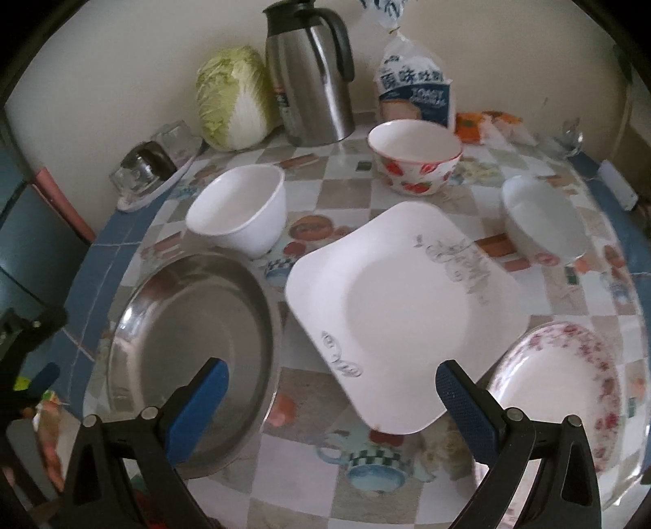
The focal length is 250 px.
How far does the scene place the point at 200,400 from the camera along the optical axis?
0.077 m

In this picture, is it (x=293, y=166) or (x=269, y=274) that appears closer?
(x=269, y=274)

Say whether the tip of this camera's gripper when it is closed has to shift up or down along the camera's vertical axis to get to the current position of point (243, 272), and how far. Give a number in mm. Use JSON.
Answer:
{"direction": "up", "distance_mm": 50}

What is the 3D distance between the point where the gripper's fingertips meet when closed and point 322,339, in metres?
0.060

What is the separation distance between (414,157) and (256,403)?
13.50 inches

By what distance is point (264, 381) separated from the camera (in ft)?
0.646

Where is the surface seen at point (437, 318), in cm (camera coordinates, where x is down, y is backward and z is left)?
(2.7, -19.6, -9.1)

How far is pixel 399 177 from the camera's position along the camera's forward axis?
0.247 metres

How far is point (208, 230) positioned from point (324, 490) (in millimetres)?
288

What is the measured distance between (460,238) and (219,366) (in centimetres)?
21.9

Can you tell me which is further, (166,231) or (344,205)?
(166,231)

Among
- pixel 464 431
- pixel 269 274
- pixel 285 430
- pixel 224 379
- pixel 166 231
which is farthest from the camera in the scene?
pixel 166 231

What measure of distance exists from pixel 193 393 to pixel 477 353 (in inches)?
7.35

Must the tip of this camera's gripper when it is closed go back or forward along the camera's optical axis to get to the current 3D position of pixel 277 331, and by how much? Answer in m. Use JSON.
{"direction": "forward", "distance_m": 0.056}

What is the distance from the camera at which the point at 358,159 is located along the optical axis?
0.334m

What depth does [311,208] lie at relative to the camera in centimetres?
29.6

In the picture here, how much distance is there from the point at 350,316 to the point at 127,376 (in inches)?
10.61

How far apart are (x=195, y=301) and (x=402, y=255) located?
23.1 cm

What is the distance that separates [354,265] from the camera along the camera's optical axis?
0.230 metres

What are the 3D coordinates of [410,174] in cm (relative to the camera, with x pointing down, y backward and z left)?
(-11.8, -23.4, -8.5)

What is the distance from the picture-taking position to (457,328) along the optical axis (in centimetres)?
18.8

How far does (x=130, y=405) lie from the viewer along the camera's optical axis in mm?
190

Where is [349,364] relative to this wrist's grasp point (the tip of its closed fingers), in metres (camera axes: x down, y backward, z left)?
(0.022, -0.051, -0.013)

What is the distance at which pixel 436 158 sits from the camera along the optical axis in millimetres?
271

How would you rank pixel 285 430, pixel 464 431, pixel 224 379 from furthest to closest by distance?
pixel 285 430
pixel 224 379
pixel 464 431

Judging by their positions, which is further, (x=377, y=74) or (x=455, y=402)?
(x=377, y=74)

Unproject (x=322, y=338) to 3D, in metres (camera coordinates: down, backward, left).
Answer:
(0.040, -0.189, 0.005)
